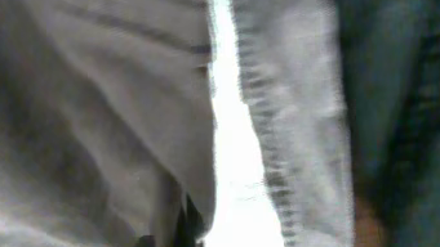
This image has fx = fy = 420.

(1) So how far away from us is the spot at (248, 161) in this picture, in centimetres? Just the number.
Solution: 14.5
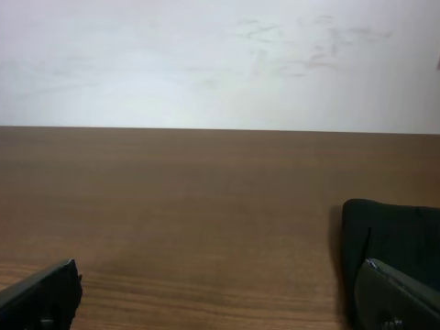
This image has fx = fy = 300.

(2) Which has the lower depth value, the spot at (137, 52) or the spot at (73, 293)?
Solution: spot at (73, 293)
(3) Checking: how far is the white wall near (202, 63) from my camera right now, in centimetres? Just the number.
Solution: 57.1
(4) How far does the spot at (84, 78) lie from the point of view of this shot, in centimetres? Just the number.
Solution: 60.4
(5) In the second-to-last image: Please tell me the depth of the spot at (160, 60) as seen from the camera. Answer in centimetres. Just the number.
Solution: 13.5
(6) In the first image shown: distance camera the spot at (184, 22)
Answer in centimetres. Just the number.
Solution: 13.0
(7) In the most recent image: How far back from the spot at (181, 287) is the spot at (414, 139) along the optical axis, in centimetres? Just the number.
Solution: 27.9
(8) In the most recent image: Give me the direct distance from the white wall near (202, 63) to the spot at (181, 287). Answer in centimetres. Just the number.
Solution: 42.0
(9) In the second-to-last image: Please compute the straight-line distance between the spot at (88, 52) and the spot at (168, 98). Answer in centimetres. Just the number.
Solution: 3.2
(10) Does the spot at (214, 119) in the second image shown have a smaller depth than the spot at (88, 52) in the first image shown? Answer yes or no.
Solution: No.
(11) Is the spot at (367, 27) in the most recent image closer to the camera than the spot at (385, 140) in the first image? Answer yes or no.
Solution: No.
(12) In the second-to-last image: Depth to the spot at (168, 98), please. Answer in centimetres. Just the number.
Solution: 13.9
